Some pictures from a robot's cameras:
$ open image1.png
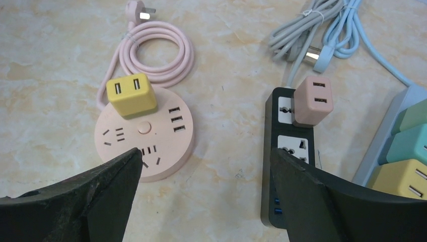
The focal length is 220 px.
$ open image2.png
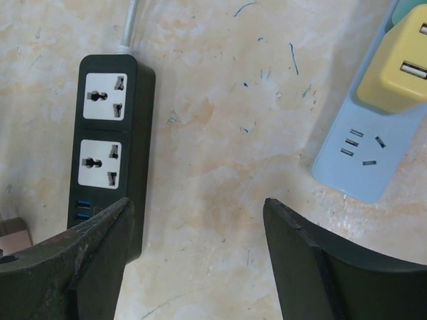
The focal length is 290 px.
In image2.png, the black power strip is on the left.
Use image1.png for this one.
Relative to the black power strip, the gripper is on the left.
